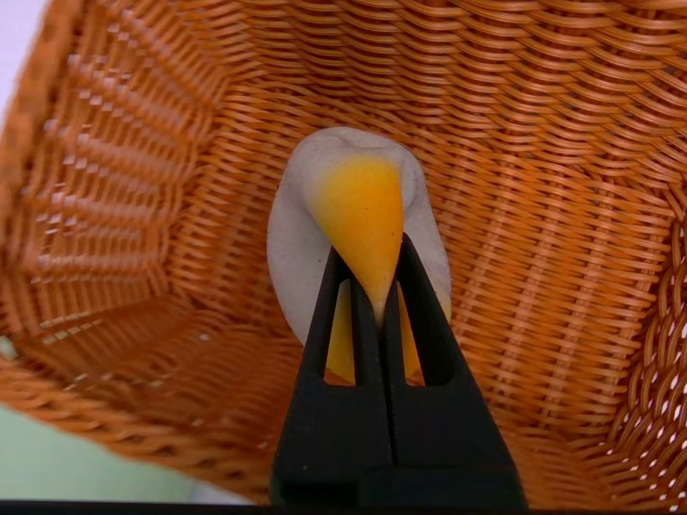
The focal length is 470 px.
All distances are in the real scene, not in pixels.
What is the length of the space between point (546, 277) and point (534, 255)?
0.038ft

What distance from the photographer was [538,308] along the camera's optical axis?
0.716 ft

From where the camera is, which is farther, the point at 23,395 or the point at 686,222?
the point at 686,222

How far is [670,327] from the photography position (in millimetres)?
202

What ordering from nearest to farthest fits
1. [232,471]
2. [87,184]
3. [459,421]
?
1. [459,421]
2. [232,471]
3. [87,184]

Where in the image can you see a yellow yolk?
(359, 201)

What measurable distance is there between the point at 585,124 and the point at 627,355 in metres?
0.105

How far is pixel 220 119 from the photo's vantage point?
232 millimetres

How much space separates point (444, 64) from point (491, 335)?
0.400 feet

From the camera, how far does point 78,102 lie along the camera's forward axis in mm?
171

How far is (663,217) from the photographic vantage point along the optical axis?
0.708 feet

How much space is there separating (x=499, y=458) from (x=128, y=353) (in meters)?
0.154

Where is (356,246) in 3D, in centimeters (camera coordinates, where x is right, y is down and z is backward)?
(0.3, -0.2, -10.4)

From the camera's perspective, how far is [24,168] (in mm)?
159

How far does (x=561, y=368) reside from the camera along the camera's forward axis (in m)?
0.215

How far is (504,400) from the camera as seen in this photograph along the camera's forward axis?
0.215 m

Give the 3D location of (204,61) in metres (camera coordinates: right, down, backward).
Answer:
(-0.066, -0.093, -0.217)

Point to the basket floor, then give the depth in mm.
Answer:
[581,215], 220 mm

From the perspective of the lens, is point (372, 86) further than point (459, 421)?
Yes
